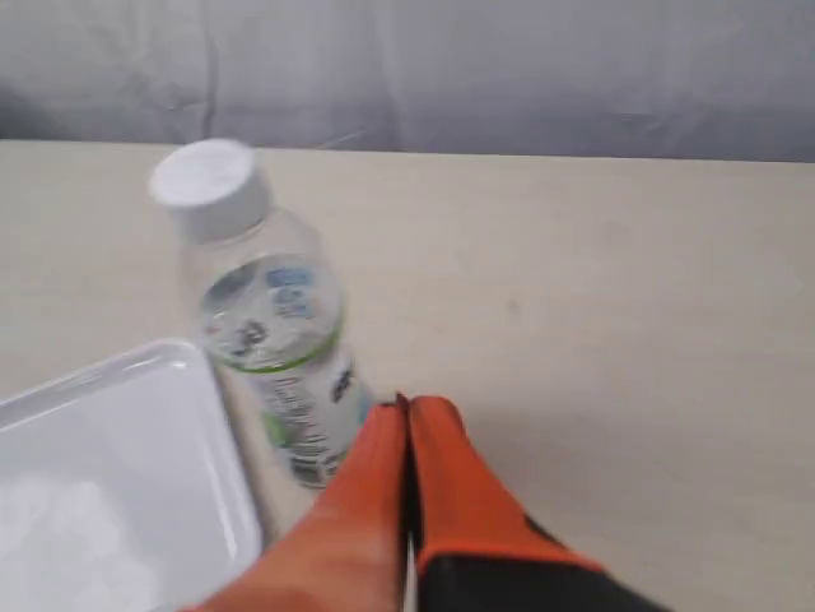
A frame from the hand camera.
[request] Find: distance between gripper tips and the bottle. [inches] Digits only.
[reply] 6.0
